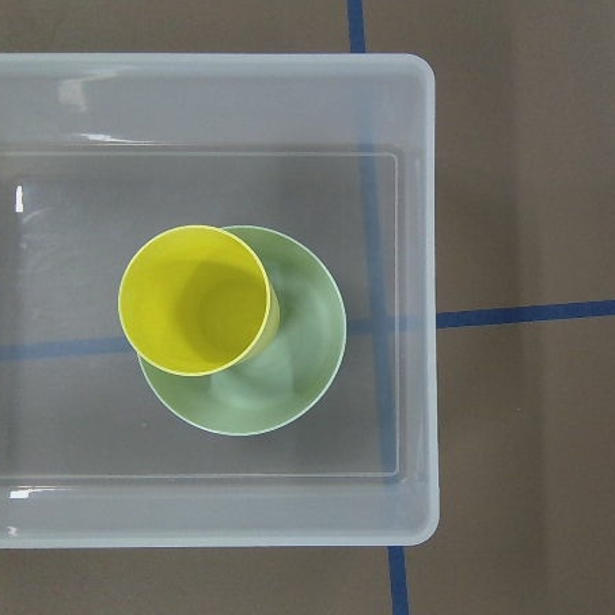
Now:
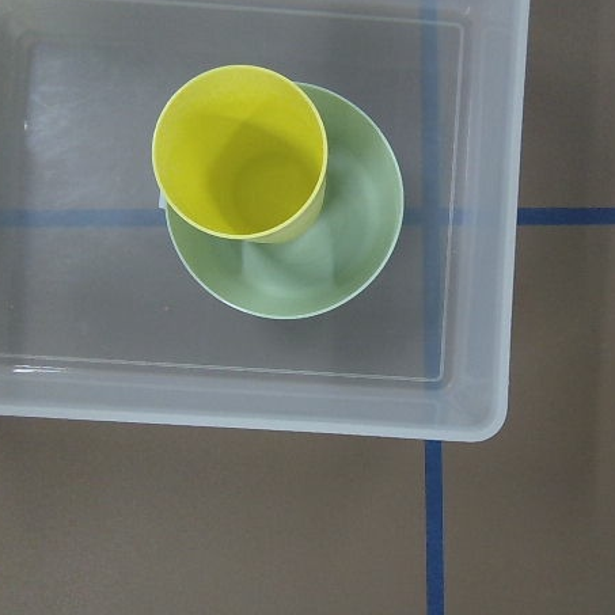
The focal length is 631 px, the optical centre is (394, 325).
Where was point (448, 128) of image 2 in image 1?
[389, 245]
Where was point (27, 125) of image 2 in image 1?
[15, 270]
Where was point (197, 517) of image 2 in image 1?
out of view
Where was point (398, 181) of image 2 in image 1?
[340, 304]
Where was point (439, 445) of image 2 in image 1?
hidden
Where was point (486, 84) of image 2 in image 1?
[414, 212]
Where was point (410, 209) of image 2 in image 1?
[360, 320]
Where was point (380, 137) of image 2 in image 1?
[321, 266]
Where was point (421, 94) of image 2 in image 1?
[363, 216]
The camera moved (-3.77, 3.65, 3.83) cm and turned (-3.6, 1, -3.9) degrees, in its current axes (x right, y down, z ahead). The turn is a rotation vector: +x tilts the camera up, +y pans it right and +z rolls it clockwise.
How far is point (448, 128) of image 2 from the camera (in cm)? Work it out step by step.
Same point in image 1: (389, 245)
Lens distortion: small
With the camera's turn undone = (389, 245) rotated by (3.6, -1, 3.9) degrees = (385, 204)
Shift in y = 204 - 128 = 76 px
Pixels from centre = 204 - 325 = -121 px
Depth = (focal length * move down - pixels from centre * move ahead) / shift = (631 * 3.65 - (-121) * 3.83) / 76 = (2303.15 - (-463.43)) / 76 = 2766.58 / 76 = 36.4 cm
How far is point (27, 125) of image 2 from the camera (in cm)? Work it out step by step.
Same point in image 1: (15, 270)
Lens distortion: small
With the camera's turn undone = (15, 270) rotated by (3.6, -1, 3.9) degrees = (3, 202)
Shift in y = 202 - 125 = 77 px
Pixels from centre = 202 - 325 = -123 px
Depth = (focal length * move down - pixels from centre * move ahead) / shift = (631 * 3.65 - (-123) * 3.83) / 77 = (2303.15 - (-471.09)) / 77 = 2774.24 / 77 = 36.0 cm
